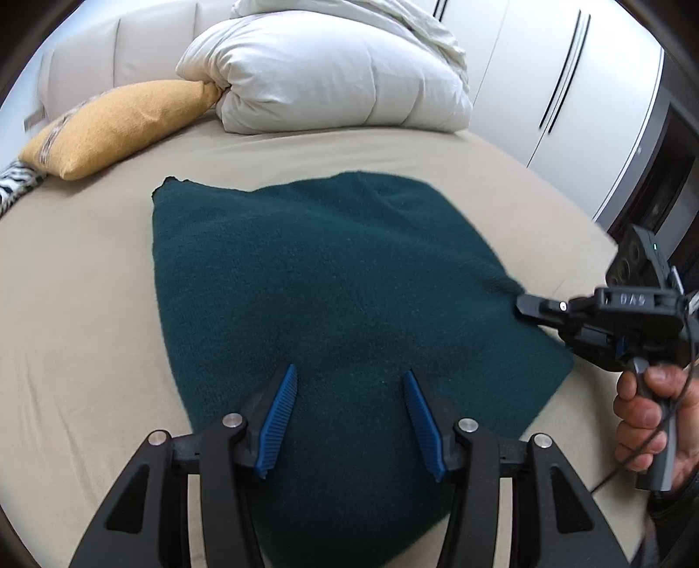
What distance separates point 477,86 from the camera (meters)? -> 1.048 m
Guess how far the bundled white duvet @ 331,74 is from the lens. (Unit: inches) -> 11.5 in
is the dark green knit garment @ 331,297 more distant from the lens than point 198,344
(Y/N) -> Y
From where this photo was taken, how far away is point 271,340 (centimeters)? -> 12.9 cm
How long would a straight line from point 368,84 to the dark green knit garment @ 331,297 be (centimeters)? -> 40.0 cm
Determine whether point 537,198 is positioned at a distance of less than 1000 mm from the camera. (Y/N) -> Y
